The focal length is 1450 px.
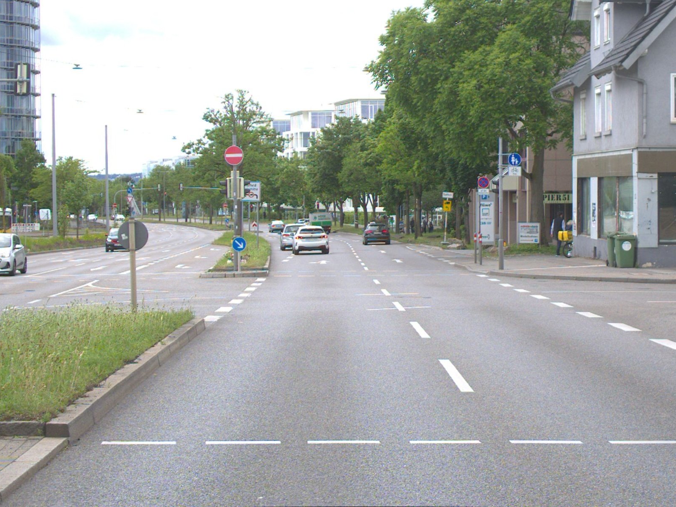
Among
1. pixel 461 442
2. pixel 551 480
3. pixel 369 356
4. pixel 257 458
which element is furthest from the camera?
pixel 369 356

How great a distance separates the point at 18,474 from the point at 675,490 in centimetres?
387

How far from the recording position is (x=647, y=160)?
43591 mm

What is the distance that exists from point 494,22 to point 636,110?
15.7 metres

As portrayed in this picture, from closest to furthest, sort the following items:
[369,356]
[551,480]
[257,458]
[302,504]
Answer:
[302,504], [551,480], [257,458], [369,356]

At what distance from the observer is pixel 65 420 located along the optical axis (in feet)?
33.3

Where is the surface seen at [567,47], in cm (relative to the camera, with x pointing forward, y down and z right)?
(5936, -839, 944)

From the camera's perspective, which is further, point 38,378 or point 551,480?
point 38,378

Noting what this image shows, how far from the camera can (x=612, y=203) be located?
164 feet

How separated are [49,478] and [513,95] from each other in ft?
167

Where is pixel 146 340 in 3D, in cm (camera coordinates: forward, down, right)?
(1574, 94, -208)

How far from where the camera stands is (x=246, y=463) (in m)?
9.30

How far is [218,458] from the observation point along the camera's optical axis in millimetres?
9521

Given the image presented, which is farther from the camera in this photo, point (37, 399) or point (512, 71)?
point (512, 71)

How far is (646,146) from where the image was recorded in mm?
44202

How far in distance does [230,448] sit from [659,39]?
35258 millimetres

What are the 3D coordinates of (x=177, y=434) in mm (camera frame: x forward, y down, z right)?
(10569, 1307, -1170)

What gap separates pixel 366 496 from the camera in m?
8.15

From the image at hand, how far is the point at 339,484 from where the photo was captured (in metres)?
8.63

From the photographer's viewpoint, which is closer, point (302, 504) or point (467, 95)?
point (302, 504)

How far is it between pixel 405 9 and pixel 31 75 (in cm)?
2586

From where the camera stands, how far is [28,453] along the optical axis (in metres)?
9.39

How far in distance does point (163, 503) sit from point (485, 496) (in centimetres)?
182
